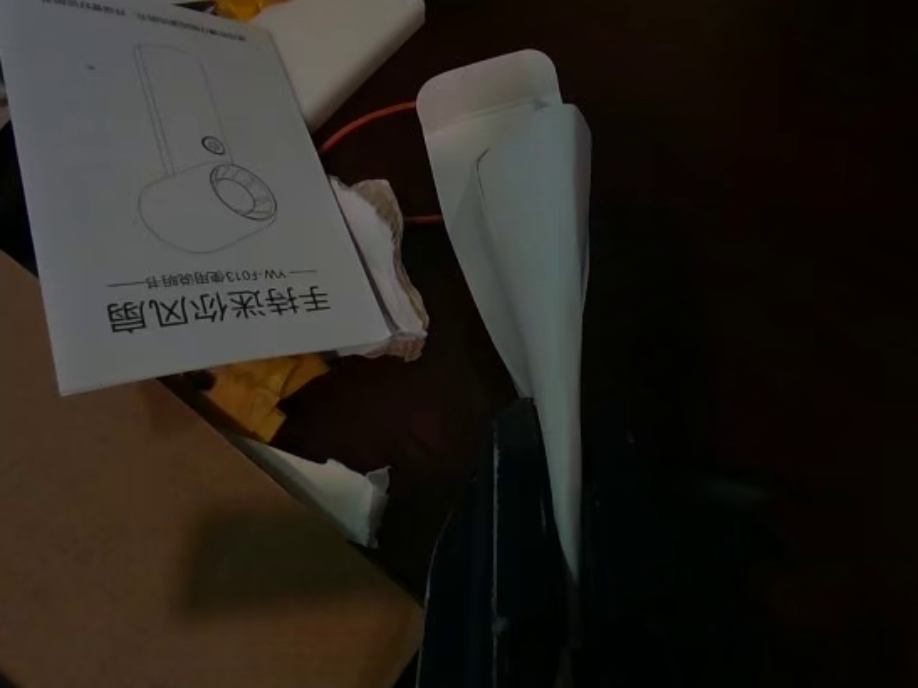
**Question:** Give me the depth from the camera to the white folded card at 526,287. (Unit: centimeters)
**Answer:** 9.7cm.

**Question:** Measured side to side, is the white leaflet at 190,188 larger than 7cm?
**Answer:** Nope.

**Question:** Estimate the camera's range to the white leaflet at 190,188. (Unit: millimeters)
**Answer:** 124mm.

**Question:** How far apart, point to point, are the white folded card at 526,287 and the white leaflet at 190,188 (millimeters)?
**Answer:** 68mm.

